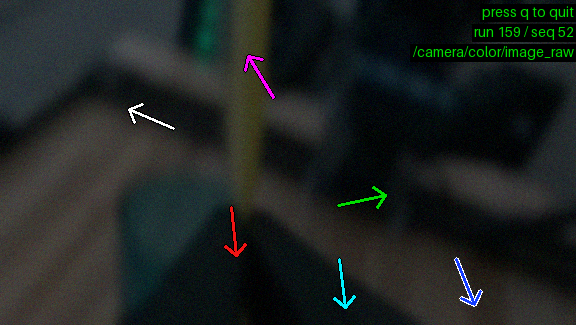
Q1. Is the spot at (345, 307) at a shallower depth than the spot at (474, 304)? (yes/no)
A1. Yes.

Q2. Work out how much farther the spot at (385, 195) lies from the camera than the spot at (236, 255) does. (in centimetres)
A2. 59.9 centimetres.

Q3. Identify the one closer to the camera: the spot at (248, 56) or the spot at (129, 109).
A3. The spot at (248, 56).

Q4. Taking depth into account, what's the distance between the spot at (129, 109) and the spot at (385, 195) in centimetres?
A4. 34.9 centimetres.

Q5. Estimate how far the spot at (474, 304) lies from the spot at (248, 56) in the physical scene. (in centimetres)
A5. 58.2 centimetres.

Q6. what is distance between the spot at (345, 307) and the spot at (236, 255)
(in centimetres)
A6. 2.1 centimetres.

